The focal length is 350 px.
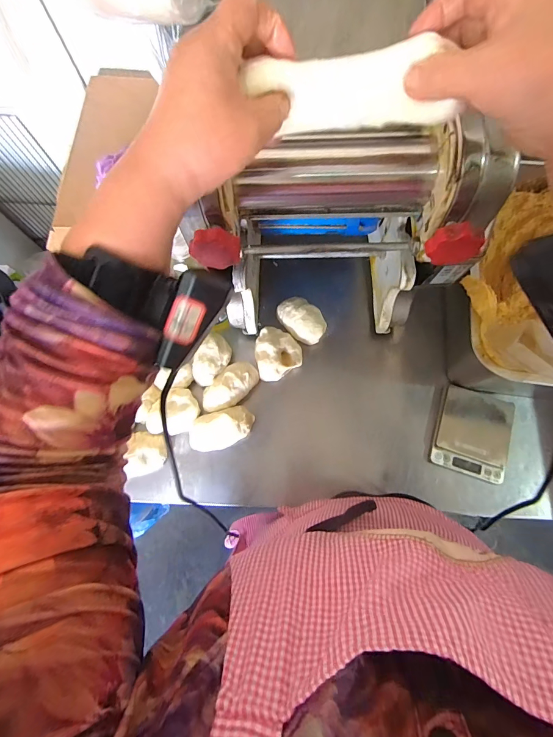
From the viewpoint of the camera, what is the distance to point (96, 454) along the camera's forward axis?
0.22 m

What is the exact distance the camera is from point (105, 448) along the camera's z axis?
8.99 inches

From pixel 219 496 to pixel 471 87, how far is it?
532mm

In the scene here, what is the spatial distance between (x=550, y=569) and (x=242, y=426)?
1338 mm

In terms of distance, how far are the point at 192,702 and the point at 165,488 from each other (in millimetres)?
416

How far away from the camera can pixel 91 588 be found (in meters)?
0.18

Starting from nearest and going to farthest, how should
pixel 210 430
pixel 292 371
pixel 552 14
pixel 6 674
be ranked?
pixel 6 674, pixel 552 14, pixel 210 430, pixel 292 371

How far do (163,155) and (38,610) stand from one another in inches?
9.07

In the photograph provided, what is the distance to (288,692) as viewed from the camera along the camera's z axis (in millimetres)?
181

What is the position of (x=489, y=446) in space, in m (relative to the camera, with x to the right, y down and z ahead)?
(0.316, 0.114, 0.527)

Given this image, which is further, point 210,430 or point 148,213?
point 210,430

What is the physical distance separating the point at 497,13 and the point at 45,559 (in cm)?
37.6

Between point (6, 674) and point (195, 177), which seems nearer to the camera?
point (6, 674)

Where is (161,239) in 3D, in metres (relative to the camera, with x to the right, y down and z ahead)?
(-0.069, -0.077, 0.206)

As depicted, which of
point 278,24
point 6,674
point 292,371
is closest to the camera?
point 6,674

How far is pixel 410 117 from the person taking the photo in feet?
0.78

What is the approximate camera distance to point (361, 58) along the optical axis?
0.729 feet

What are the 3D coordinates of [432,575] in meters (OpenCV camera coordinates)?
(0.103, 0.136, 0.238)

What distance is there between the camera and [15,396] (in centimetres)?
19.1

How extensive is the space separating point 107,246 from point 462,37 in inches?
10.17

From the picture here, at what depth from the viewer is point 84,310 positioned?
0.620 ft

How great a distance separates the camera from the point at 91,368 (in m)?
0.20

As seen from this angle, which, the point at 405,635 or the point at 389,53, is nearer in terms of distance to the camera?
the point at 405,635
